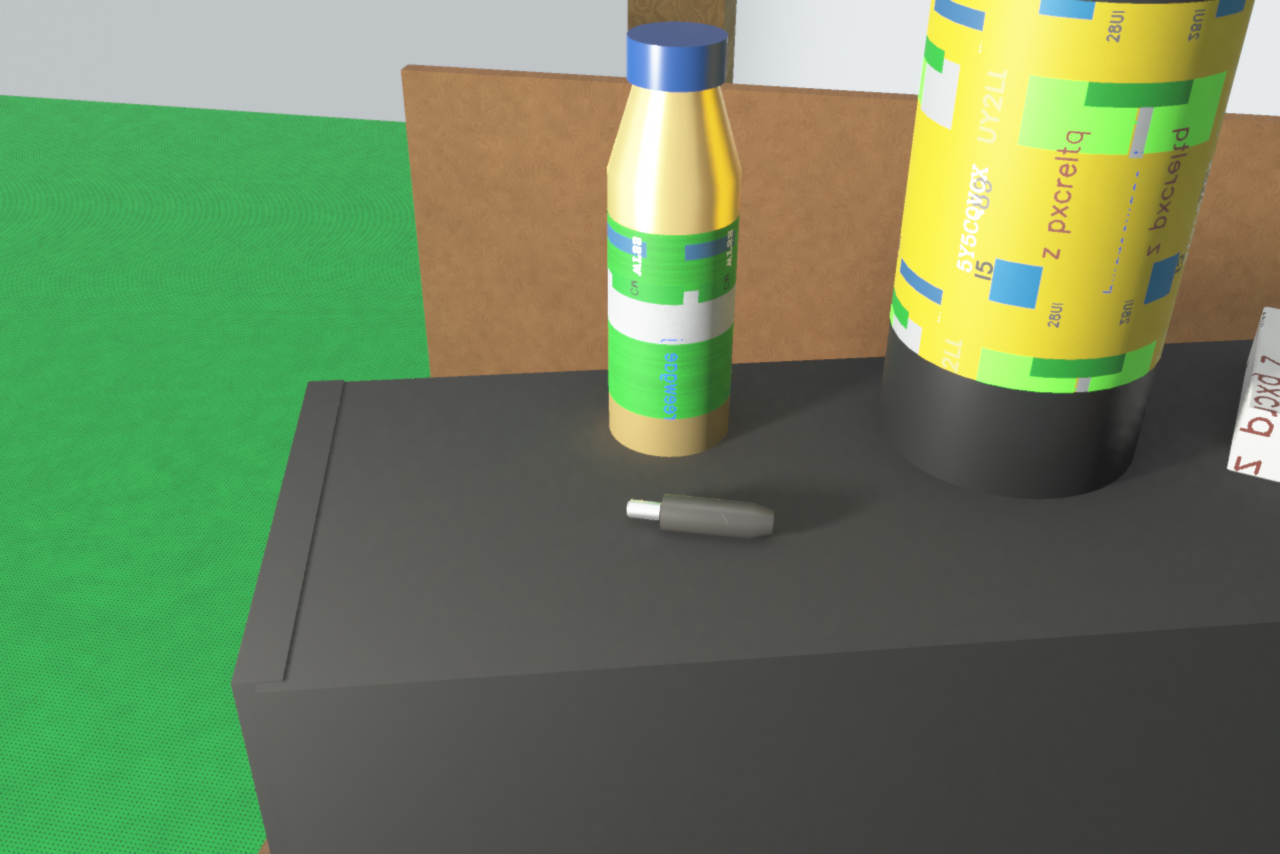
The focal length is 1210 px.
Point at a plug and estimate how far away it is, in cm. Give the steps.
Pixel: (706, 516)
Edges: (627, 507), (773, 523)
Apparent size = sqrt((773 - 627)**2 + (523 - 507)**2) = 147 px
Physical size ~ 4.5 cm
Depth = focal length * physical size / apparent size = 1210 * 4.5 / 147 = 37.0 cm
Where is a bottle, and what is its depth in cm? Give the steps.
Pixel: (672, 244)
Edges: (674, 22), (674, 456)
Apparent size = 456 - 22 = 434 px
Physical size ~ 14.0 cm
Depth = focal length * physical size / apparent size = 1210 * 14.0 / 434 = 39.0 cm
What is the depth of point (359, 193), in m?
4.308
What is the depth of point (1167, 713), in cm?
35.6
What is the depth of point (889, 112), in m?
1.077
